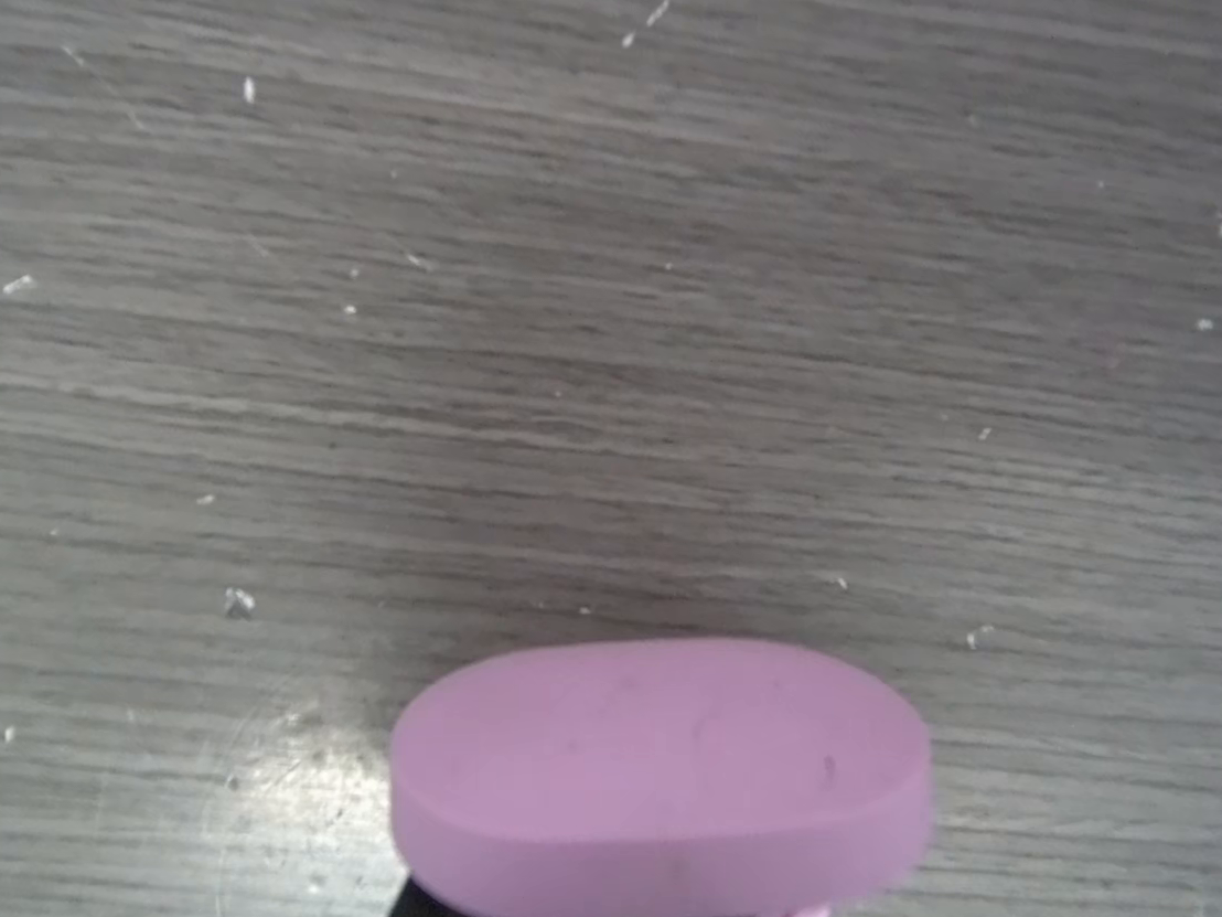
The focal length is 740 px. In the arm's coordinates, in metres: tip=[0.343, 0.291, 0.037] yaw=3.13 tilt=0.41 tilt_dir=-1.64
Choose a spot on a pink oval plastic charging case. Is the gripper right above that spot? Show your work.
Pink oval plastic charging case: pixel (667, 836)
Going straight down, the gripper lands at: (583, 735)
Error right in the image ≈ 0.007 m
Error up in the image ≈ 0.014 m, ignoring height (the point only appears below the landing spot because of the viewpoint)
Image right, in the arm's axes = (cos(yaw), sin(yaw)) = (cos(3.13), sin(3.13)) = (-1.000, 0.012)
Image up, in the arm's axes = (-sin(yaw), cos(yaw)) = (-0.012, -1.000)
Move = error right × image right + error up × image up = 0.007 × (-1.000, 0.012) + 0.014 × (-0.012, -1.000) = (-0.007, -0.014) m
Goal = tip + move = (0.343, 0.291) + (-0.007, -0.014) = (0.336, 0.277) m
Distance to move = √((-0.007)² + (-0.014)²) = 0.016 m
Lined up (within 0.02 m)? 0.016 < 0.02, so yes
